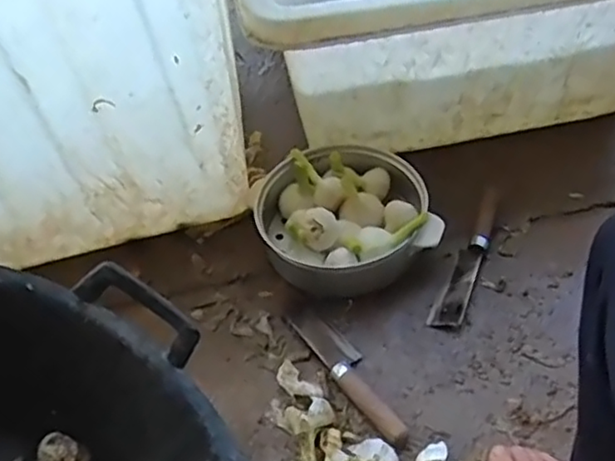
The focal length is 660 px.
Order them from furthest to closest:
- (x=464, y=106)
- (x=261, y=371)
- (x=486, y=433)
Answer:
1. (x=464, y=106)
2. (x=261, y=371)
3. (x=486, y=433)

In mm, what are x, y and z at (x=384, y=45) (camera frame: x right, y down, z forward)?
(96, -232, 809)

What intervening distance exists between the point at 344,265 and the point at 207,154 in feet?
0.750

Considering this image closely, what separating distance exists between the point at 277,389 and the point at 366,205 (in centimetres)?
27.3

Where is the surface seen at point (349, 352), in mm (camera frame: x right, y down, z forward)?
(53, 152, 817)

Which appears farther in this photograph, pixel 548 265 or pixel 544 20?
pixel 548 265

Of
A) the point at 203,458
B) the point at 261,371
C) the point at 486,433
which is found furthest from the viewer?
the point at 261,371

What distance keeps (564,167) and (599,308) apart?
554 millimetres

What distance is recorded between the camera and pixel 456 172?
933 millimetres

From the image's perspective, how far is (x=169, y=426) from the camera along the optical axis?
710mm

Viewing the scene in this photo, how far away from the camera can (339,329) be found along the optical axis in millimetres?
837

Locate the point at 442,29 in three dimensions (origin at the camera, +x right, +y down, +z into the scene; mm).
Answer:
(159, -237, 759)

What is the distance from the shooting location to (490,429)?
74.3cm

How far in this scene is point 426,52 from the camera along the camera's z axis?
0.813m

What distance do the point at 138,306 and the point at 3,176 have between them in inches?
10.38

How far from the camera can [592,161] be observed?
0.935 meters

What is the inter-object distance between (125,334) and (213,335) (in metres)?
0.187

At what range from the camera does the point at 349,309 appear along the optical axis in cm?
85.5

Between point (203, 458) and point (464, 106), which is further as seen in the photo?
point (464, 106)

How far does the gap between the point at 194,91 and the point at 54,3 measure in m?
0.177

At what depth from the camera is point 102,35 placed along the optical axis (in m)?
0.694

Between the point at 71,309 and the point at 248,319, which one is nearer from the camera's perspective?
the point at 71,309

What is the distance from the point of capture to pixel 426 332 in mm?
828
